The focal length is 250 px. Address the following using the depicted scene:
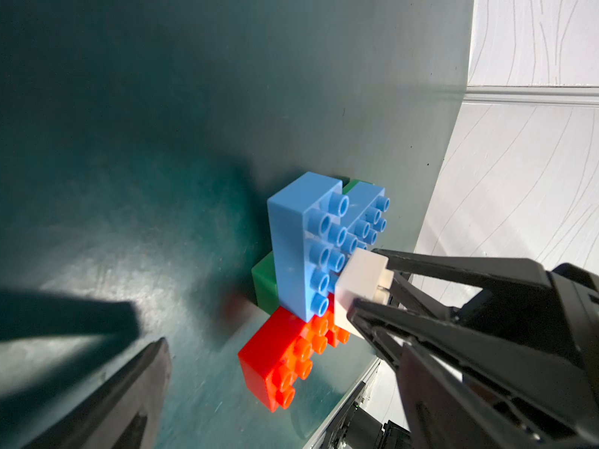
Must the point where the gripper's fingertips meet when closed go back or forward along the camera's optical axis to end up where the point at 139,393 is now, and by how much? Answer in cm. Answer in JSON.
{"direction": "back", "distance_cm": 1.8}

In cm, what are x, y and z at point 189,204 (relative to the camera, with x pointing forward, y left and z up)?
(9.5, 4.3, 0.7)

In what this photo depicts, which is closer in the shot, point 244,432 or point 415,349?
point 415,349

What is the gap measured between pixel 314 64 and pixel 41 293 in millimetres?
143

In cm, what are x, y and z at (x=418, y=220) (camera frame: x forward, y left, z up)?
(60.6, -27.6, 0.9)

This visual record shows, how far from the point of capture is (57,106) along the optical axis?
5.7cm

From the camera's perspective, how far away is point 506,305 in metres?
0.151

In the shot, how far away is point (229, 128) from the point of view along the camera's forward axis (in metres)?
0.101

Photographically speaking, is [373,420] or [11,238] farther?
[373,420]

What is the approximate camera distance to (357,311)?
138 mm

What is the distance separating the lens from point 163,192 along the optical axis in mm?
85

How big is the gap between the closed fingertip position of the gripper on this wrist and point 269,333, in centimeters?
4.0

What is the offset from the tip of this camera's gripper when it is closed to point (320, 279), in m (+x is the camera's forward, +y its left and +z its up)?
(0.027, -0.015, 0.023)

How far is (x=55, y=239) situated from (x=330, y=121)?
0.481 feet

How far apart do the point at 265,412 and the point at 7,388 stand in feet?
0.601

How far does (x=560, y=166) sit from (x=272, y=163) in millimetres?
793

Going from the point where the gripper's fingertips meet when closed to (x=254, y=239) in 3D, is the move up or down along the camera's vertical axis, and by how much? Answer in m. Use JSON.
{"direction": "up", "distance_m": 0.041}

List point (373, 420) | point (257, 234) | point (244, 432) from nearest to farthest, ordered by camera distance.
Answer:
point (257, 234) < point (244, 432) < point (373, 420)

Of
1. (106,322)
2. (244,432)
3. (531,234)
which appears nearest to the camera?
(106,322)

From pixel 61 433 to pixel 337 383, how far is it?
1.324 ft

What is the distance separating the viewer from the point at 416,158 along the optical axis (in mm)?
409

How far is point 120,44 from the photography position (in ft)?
0.210

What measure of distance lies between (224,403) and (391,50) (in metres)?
0.277

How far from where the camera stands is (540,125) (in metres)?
0.637

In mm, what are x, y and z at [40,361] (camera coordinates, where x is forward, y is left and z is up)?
(69, 75, -37)

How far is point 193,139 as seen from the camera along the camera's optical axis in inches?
3.50

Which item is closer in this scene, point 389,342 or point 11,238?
point 11,238
